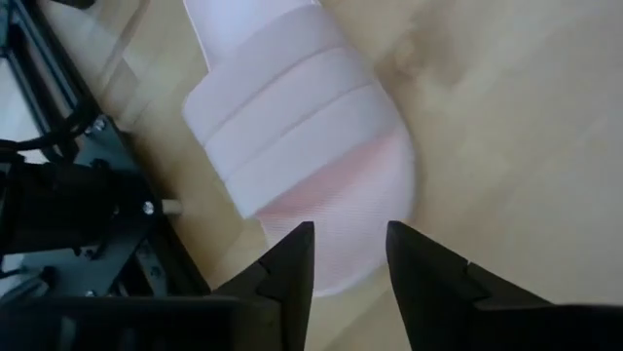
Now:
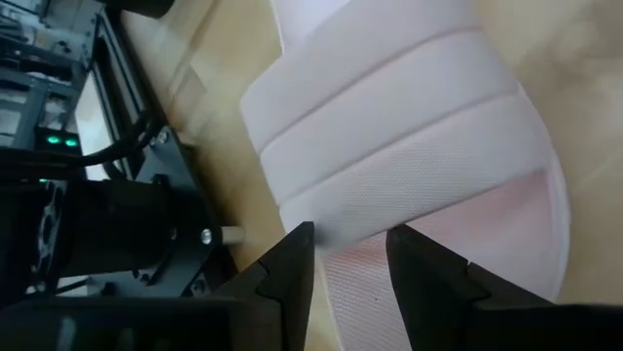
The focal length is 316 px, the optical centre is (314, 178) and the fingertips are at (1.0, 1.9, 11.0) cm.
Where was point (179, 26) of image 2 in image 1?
[108, 20]
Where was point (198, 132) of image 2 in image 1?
[134, 119]
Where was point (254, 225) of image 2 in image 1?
[192, 198]
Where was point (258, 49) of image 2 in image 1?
[185, 49]
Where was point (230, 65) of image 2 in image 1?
[162, 62]
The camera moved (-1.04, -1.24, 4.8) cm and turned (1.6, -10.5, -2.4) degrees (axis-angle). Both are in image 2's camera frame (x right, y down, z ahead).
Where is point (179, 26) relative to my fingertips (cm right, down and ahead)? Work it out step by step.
In image 1: (108, 20)
Lens distortion: small, but the parallax is too slight for a reliable depth
Estimated depth ≈ 28.3 cm
Right of the camera = (x − centre x) × depth ÷ focal length = (179 − 314) × 28.3 ÷ 316 = -12.1 cm
Down from the camera = (y − centre y) × depth ÷ focal length = (26 − 178) × 28.3 ÷ 316 = -13.6 cm
From the fingertips = (right, down, depth) − fingertips = (-12.1, -13.6, 28.3) − (1.0, 1.9, 11.0) = (-13.1, -15.5, 17.3) cm
If I closed now, would that point be between the fingertips? no
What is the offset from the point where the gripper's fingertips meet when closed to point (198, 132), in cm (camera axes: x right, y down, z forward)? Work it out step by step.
In image 1: (134, 119)
Lens distortion: small
Without the rotation = (134, 119) rotated by (-1.6, 10.5, 2.4) degrees = (207, 127)
Shift in x = 207 − 198 = 9 px, too small to triangulate
Estimated depth ≈ 24.5 cm
Right of the camera = (x − centre x) × depth ÷ focal length = (198 − 314) × 24.5 ÷ 316 = -9.0 cm
Down from the camera = (y − centre y) × depth ÷ focal length = (132 − 178) × 24.5 ÷ 316 = -3.6 cm
From the fingertips = (right, down, depth) − fingertips = (-9.0, -3.6, 24.5) − (1.0, 1.9, 11.0) = (-10.0, -5.5, 13.5) cm
If I closed now, would that point be between the fingertips? no
